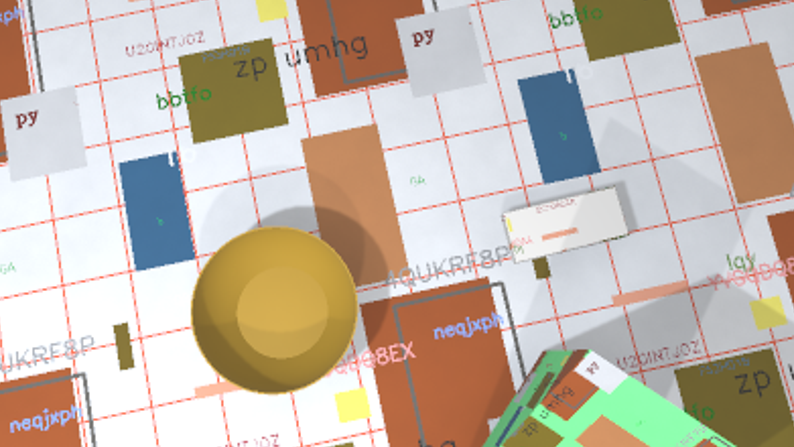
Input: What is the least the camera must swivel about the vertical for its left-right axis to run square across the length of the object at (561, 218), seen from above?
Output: around 73 degrees
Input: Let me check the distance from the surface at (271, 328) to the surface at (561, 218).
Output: around 235 millimeters
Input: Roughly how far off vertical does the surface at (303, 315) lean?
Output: around 90 degrees
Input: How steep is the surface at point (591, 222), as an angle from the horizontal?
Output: around 0 degrees
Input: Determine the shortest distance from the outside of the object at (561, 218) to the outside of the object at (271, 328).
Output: around 125 millimeters
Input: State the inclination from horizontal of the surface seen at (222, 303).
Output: around 53 degrees
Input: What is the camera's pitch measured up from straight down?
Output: around 9 degrees
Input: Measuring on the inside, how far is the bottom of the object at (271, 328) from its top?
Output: around 44 millimeters
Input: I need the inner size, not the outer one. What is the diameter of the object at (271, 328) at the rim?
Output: around 116 millimeters
